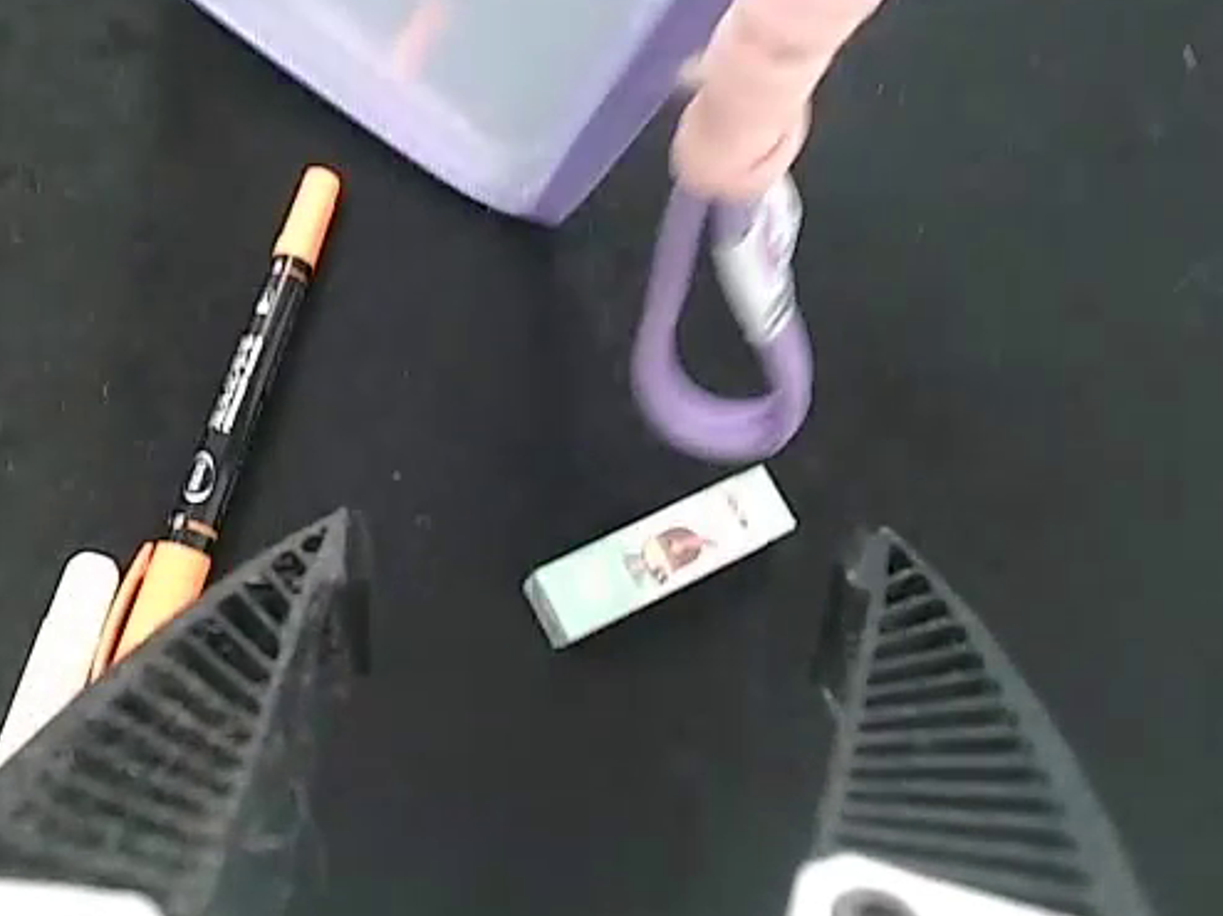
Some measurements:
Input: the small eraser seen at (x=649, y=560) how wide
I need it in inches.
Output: I'd say 0.7 inches.
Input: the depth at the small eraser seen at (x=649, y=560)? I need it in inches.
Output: Its depth is about 9.8 inches.
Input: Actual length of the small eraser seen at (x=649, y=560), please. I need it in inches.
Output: About 2.5 inches.
